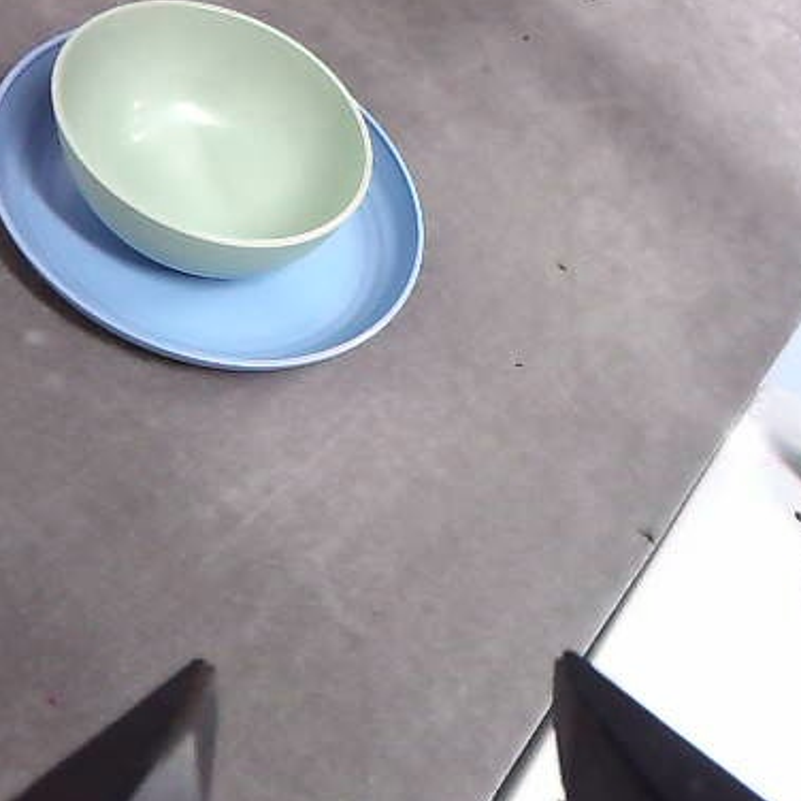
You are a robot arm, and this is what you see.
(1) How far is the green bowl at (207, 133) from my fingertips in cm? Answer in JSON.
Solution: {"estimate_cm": 40.7}
